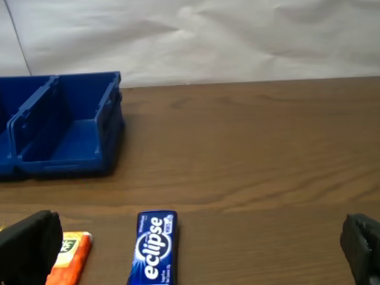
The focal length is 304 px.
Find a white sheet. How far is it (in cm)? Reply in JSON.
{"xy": [215, 15], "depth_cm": 56.1}
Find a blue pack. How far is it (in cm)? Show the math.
Position in the image: (153, 247)
Endpoints: (135, 247), (176, 248)
Span in pixels = √((176 - 135)² + (248 - 247)²) = 41 px
Actual span ≈ 3.6 cm
Depth = focal length × actual span / span in pixels = 304 × 3.6 / 41 = 26.7 cm
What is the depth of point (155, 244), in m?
0.265
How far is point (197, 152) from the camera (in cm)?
42.6
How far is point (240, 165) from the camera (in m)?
0.397
